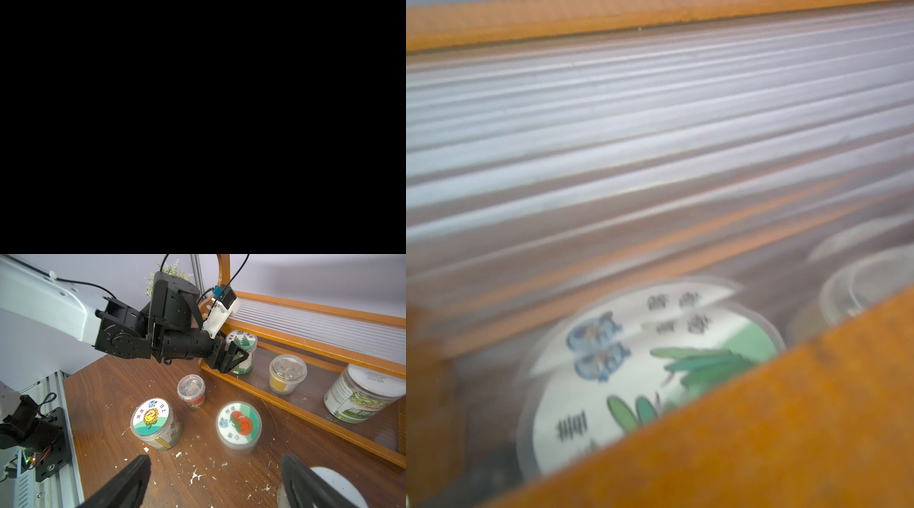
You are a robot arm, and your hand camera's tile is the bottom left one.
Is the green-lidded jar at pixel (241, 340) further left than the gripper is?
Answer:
no
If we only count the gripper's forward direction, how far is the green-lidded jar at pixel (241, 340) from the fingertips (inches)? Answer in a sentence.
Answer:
The forward offset of the green-lidded jar at pixel (241, 340) from the gripper's fingertips along the tool axis is 11.4 inches.
